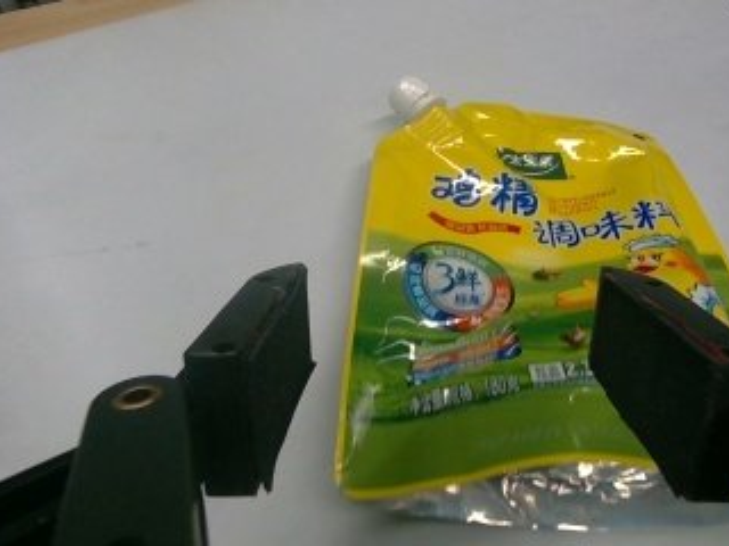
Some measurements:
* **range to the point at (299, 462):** 15.5 centimetres.
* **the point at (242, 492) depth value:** 7.4 centimetres.
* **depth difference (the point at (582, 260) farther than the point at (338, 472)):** 5.3 centimetres.
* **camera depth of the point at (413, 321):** 16.7 centimetres.
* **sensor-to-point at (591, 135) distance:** 24.2 centimetres.
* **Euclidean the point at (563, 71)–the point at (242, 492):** 30.6 centimetres.
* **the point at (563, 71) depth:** 29.5 centimetres.
